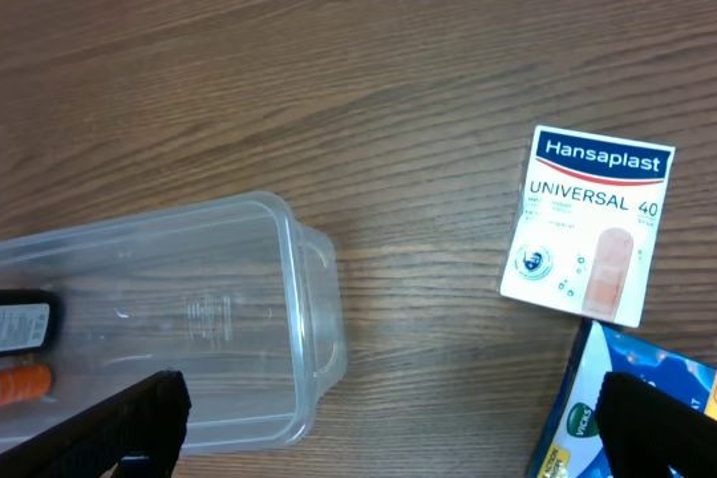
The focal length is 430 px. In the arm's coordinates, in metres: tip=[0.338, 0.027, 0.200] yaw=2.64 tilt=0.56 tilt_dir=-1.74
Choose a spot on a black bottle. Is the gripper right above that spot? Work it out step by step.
Black bottle: pixel (11, 316)
Going straight down, the gripper lands at: (449, 316)
Offset right in the picture: about -0.325 m
Offset up in the picture: about -0.005 m
Picture right, in the arm's axes = (cos(yaw), sin(yaw)) = (cos(2.64), sin(2.64)) = (-0.877, 0.481)
Picture up, in the arm's axes = (-sin(yaw), cos(yaw)) = (-0.481, -0.877)
Move = offset right * picture right + offset up * picture up = -0.325 * (-0.877, 0.481) + (-0.005) * (-0.481, -0.877) = (0.287, -0.152) m
Target = tip + move = (0.338, 0.027) + (0.287, -0.152) = (0.625, -0.125) m
Length of the move = sqrt(0.287^2 + (-0.152)^2) = 0.325 m
Lined up (within 0.02 m)? 0.325 >= 0.02, so no
